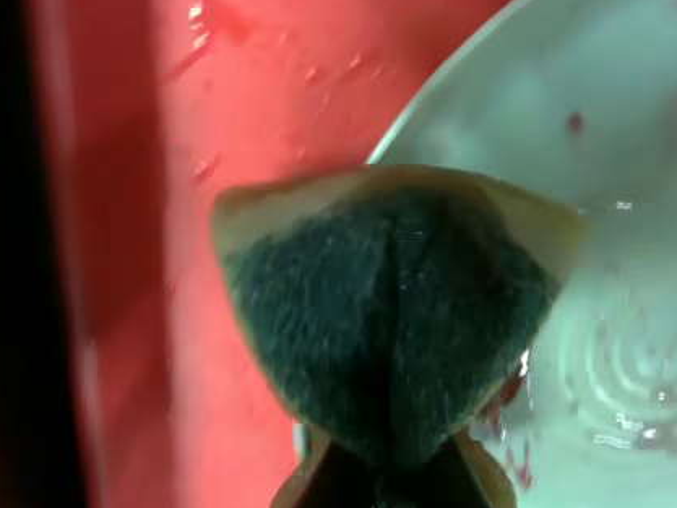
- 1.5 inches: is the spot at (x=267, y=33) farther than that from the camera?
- Yes.
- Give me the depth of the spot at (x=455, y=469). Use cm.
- Around 6.9 centimeters.
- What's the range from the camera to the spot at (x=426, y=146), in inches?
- Around 4.0 inches.
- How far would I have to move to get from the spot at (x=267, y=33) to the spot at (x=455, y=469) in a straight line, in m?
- Around 0.079 meters.
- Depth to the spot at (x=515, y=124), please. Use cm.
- Around 9.9 centimeters.
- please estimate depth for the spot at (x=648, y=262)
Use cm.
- Around 11.1 centimeters.
